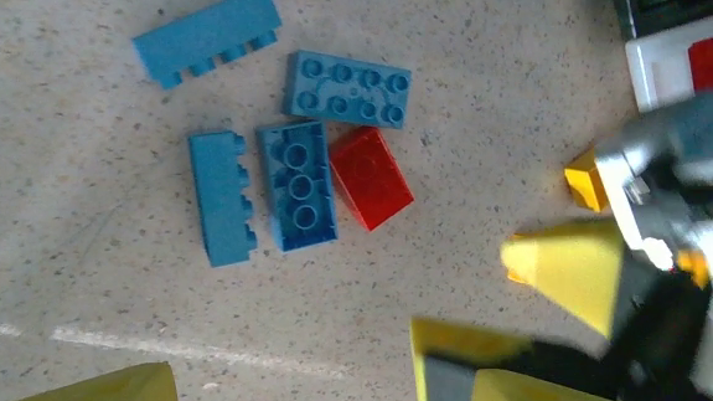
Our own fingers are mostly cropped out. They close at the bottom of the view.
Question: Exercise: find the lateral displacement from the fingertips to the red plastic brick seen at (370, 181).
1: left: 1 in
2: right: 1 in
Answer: 2: right: 1 in

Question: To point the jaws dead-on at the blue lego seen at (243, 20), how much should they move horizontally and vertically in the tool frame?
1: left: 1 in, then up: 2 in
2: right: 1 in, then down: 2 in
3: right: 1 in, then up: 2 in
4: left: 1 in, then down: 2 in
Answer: 1: left: 1 in, then up: 2 in

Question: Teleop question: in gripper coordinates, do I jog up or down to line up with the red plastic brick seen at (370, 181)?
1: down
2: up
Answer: 1: down

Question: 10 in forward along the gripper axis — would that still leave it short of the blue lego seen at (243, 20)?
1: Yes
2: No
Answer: 2: No

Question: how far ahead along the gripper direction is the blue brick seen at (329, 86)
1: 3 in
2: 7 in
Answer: 2: 7 in

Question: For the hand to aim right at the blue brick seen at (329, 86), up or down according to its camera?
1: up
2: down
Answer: 1: up

